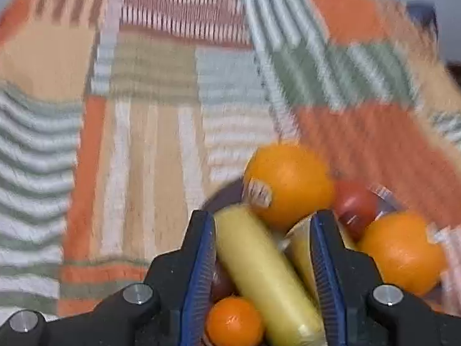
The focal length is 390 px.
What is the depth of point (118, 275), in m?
0.225
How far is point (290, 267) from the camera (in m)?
0.234
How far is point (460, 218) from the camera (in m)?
0.333
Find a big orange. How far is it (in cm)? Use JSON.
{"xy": [288, 184], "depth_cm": 23.9}
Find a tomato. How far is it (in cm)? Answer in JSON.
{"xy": [355, 203], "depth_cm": 27.1}
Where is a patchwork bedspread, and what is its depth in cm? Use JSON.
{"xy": [26, 159], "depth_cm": 28.0}
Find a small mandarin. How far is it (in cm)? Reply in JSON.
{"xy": [234, 323], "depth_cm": 19.3}
